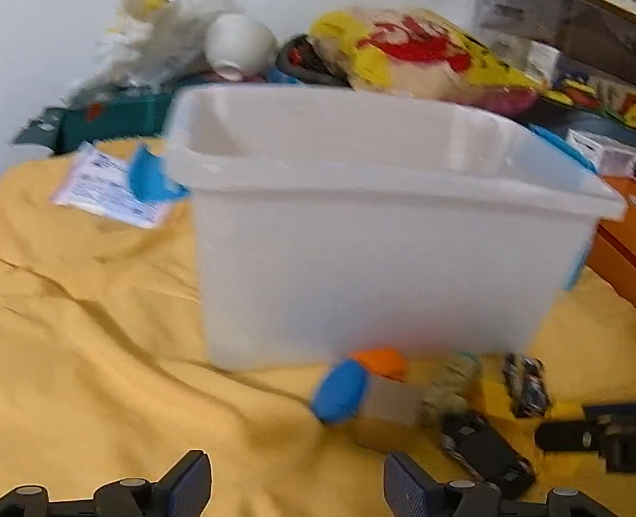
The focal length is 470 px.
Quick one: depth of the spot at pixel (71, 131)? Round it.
Somewhere near 49 cm.
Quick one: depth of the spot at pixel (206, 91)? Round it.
Somewhere near 33 cm.
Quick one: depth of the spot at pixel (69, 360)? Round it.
Somewhere near 25 cm.
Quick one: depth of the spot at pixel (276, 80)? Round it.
Somewhere near 60 cm.
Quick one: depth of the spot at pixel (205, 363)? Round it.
Somewhere near 28 cm.
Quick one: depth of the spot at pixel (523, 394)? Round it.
Somewhere near 28 cm.
